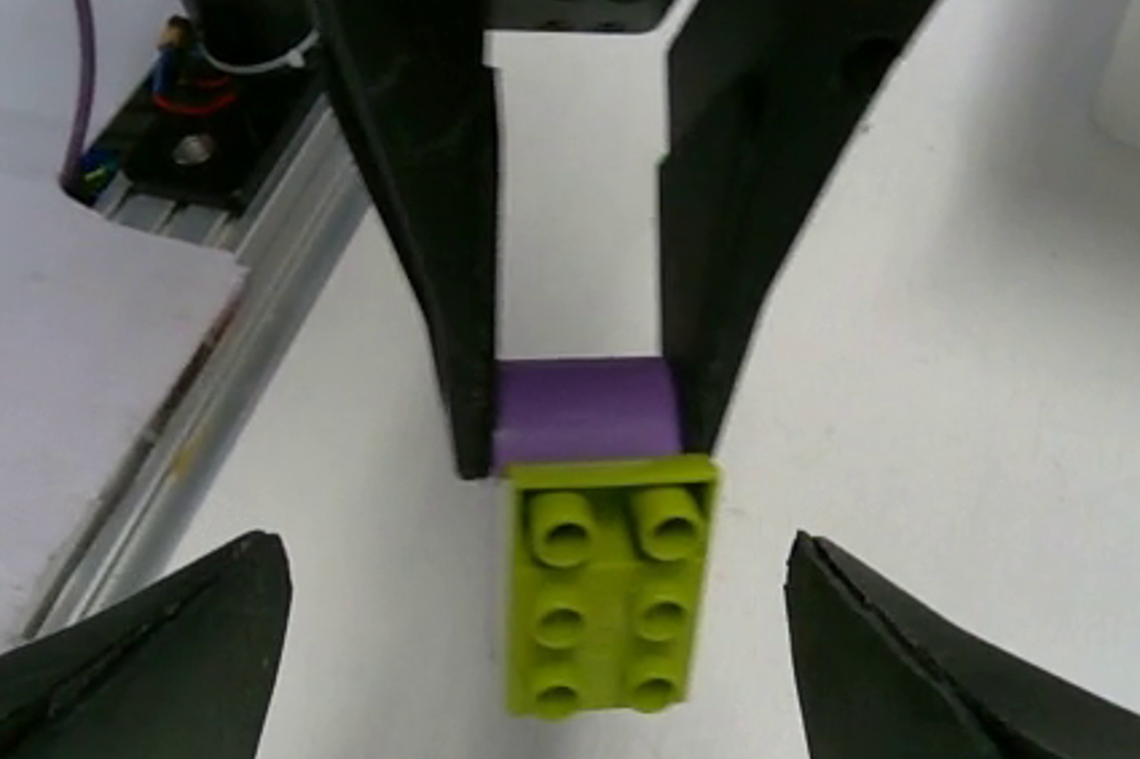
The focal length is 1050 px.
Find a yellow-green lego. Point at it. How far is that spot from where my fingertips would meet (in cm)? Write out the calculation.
Where the fingertips would meet: at (535, 562), depth ~ 14.9 cm
Yellow-green lego: at (612, 535), depth ~ 16.0 cm
Forward = object depth - fingertip depth = 16.0 - 14.9 = 1.1 cm
Right of the fingertips ~ 1.1 cm
Down from the fingertips ~ -0.3 cm
Distance = sqrt(forward**2 + right**2 + down**2) = sqrt(1.1**2 + 1.1**2 + (-0.3)**2) = 1.6 cm
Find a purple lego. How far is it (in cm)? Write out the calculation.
Pixel: (564, 409)
Opposite edges: (496, 417), (675, 402)
Apparent size = sqrt((675 - 496)**2 + (417 - 402)**2) = 180 px
Real size ~ 3.0 cm
Distance from the camera = focal length * real size / apparent size = 1050 * 3.0 / 180 = 17.5 cm
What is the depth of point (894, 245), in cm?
43.7
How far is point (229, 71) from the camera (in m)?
0.518
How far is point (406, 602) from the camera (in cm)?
38.4
